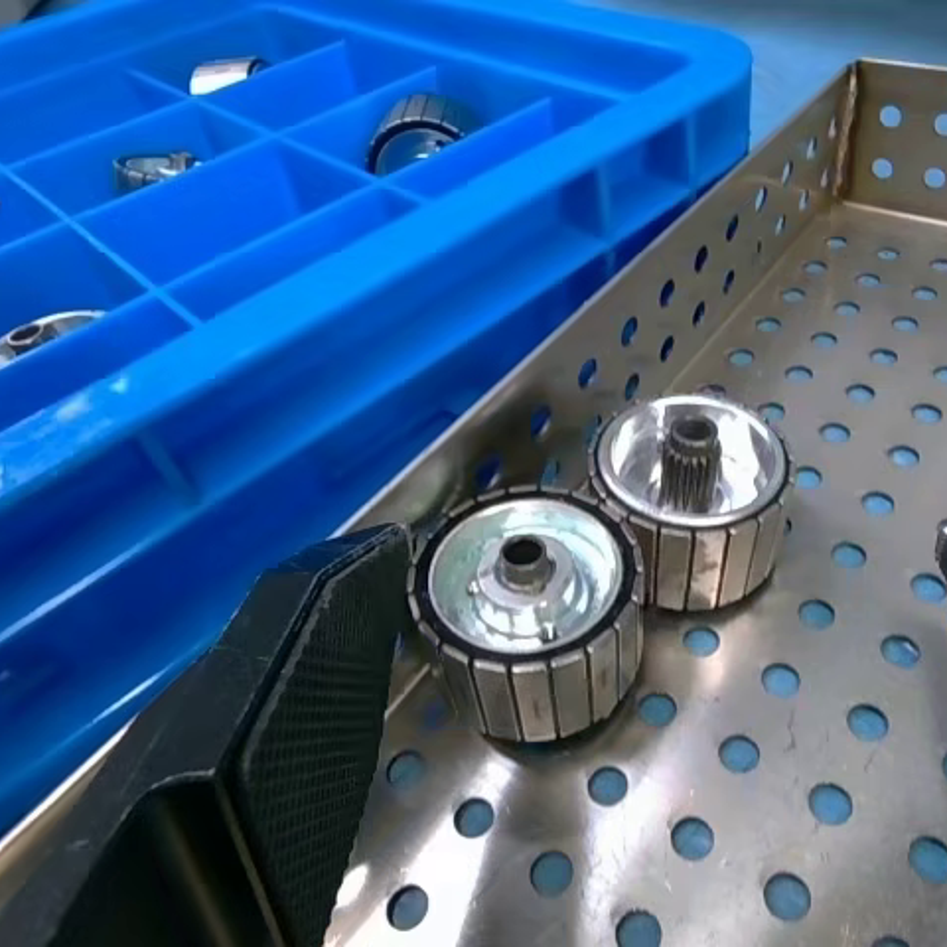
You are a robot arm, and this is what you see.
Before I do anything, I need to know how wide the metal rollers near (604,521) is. approximately 3.0 centimetres
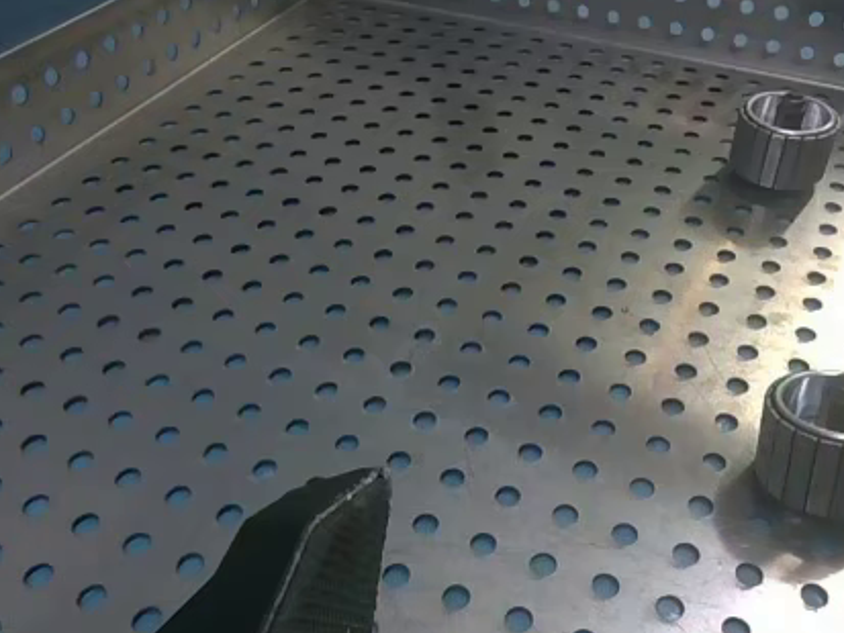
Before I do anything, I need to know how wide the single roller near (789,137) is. approximately 3.5 centimetres
